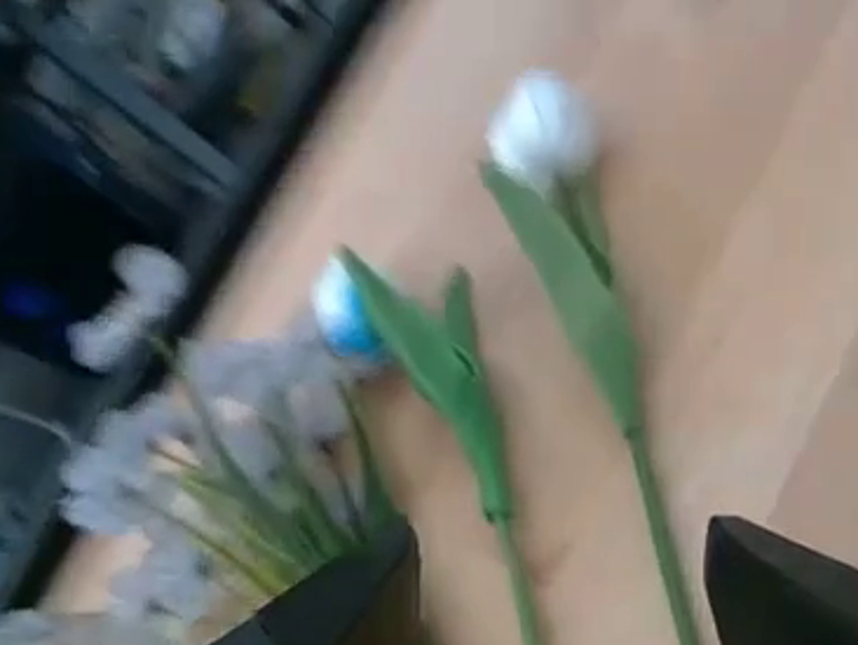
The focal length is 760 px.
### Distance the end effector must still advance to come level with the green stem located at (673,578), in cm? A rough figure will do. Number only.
8

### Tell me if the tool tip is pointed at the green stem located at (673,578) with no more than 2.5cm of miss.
Nope

